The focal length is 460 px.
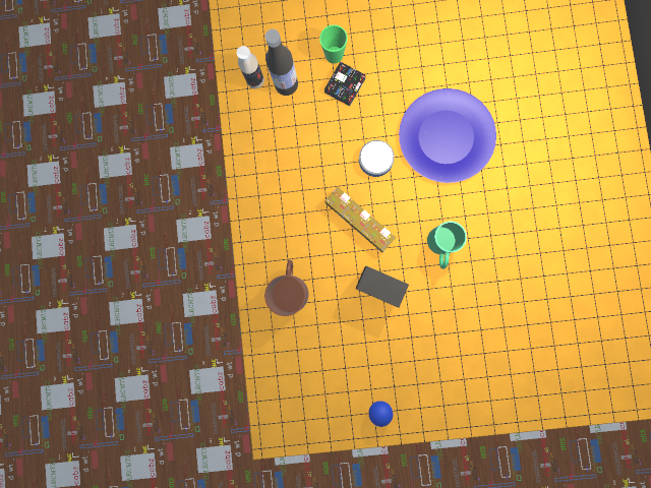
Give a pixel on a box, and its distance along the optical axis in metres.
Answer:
(360, 220), 1.096 metres

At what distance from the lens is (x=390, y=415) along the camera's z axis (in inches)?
41.20

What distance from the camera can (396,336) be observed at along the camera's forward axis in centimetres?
110.8

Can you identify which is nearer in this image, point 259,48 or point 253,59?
point 253,59

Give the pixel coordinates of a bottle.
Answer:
[280,64]

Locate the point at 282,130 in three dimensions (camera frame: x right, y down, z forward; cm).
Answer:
(-10.9, -28.5, 115.8)

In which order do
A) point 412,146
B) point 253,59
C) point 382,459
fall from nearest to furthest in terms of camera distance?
point 253,59
point 412,146
point 382,459

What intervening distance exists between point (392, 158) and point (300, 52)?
366mm

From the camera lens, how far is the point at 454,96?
3.720 ft

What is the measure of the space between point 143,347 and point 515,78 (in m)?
1.760

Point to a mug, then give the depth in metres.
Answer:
(286,293), 1.122 metres

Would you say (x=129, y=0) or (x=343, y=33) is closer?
(x=343, y=33)

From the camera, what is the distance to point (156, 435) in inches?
78.01

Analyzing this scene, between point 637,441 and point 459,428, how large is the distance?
132.9 centimetres

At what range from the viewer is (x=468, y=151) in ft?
3.714

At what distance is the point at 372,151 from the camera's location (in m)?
1.110

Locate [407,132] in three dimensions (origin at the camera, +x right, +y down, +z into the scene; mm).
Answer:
(201, -274, 1132)

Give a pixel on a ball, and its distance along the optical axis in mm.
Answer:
(380, 414), 1040 mm

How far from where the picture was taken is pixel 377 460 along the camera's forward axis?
193.8 centimetres

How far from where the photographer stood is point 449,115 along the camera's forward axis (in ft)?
3.743

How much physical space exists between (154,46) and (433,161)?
1609mm
